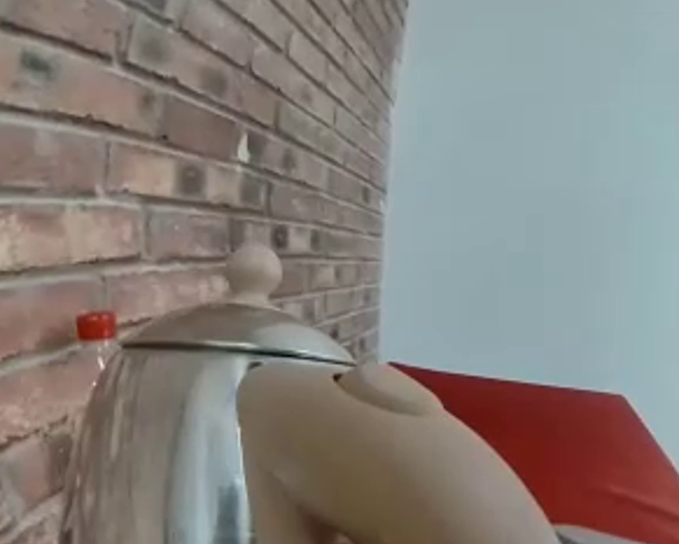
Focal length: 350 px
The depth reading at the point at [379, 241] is nine hundred nineteen millimetres.
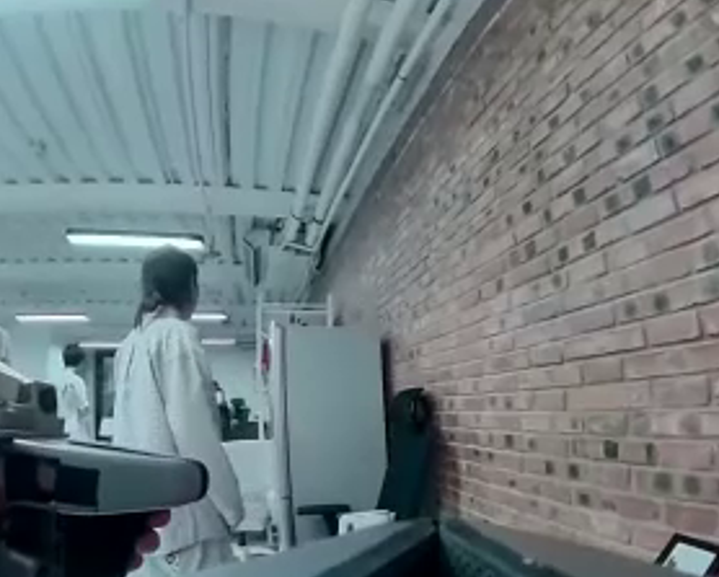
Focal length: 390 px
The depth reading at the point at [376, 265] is two thousand three hundred eight millimetres.
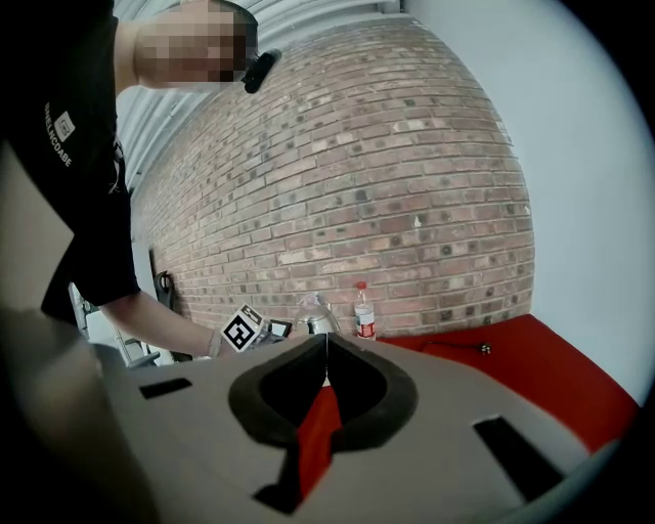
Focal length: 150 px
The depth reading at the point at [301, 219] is five hundred seventy-six millimetres.
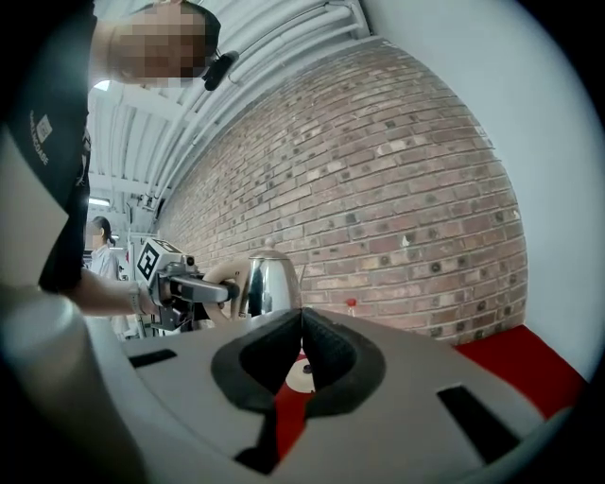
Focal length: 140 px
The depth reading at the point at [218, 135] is one thousand one hundred twenty-five millimetres.
